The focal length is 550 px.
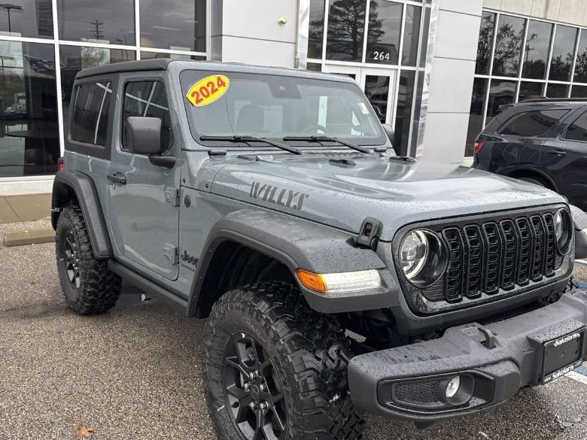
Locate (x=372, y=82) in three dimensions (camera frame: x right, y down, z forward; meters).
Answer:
(1.74, -3.03, 12.13)

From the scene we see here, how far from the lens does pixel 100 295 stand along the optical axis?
4297 millimetres

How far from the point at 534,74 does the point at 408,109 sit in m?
5.79

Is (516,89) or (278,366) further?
(516,89)

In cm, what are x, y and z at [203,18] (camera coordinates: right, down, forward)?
(-170, -379, 1033)

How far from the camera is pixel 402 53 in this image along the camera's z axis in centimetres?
1229

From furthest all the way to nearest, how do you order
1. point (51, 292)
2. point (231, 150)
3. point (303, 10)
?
point (303, 10) → point (51, 292) → point (231, 150)

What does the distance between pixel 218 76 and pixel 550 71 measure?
622 inches

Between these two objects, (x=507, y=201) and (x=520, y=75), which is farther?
(x=520, y=75)

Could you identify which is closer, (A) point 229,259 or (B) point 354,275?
(B) point 354,275

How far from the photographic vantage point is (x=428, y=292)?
91.1 inches

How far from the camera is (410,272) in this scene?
230cm

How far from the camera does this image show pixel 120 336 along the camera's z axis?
4.17 meters

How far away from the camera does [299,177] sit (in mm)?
2798

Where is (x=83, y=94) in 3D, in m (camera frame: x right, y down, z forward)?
(-1.75, -1.05, 4.56)

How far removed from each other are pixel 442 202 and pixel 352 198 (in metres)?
0.39

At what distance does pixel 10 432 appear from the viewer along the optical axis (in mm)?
2891

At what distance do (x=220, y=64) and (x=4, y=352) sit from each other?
99.6 inches

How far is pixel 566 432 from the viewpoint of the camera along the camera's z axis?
313cm

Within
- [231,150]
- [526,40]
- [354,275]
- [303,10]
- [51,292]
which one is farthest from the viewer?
[526,40]

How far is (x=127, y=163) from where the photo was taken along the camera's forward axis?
377cm

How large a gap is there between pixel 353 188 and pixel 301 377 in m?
0.92

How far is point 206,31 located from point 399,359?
9.37 meters
